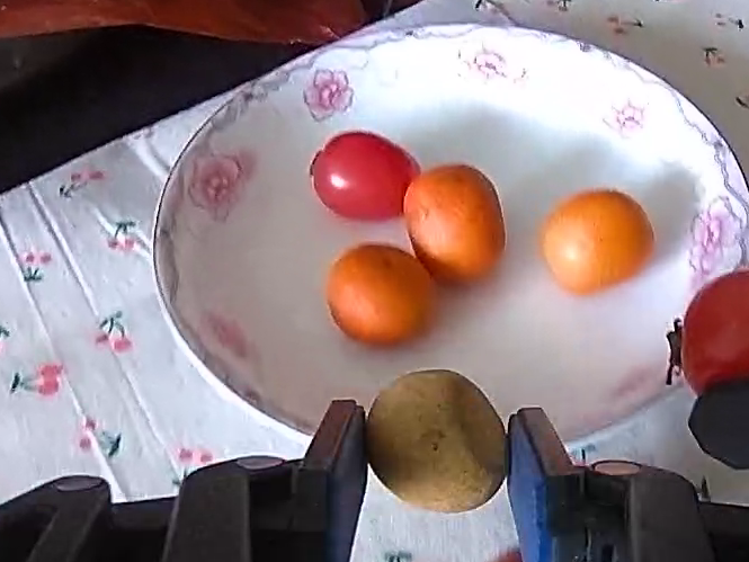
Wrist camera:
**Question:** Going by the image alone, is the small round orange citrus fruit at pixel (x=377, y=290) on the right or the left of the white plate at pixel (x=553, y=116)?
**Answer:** left

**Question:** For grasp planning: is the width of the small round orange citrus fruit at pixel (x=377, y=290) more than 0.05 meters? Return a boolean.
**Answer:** False

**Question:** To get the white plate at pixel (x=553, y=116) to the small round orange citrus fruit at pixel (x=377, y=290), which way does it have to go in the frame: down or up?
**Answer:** down

